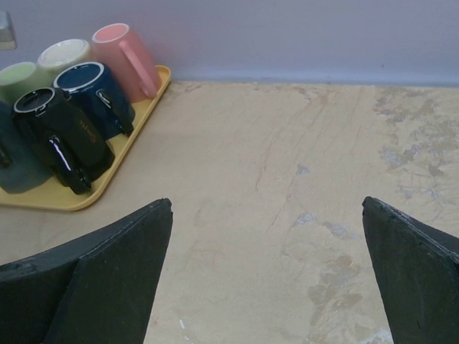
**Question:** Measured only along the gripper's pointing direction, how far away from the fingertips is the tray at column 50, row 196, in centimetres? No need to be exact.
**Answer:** The approach depth from the fingertips to the tray at column 50, row 196 is about 18 cm.

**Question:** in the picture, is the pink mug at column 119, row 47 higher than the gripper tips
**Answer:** Yes.

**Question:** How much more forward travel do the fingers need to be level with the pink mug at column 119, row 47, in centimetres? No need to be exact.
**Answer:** The forward offset of the pink mug at column 119, row 47 from the gripper's fingertips along the gripper's pointing direction is 38 cm.

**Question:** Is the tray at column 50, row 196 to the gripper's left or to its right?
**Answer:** Compared with the jaws, the tray at column 50, row 196 is off to the left.

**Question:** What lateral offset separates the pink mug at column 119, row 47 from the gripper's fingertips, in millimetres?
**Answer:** Centering the tool tip on the pink mug at column 119, row 47 calls for a sideways translation of 216 mm to the left.

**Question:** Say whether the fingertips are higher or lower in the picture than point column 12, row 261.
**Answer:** In the picture, the fingertips appear higher than point column 12, row 261.

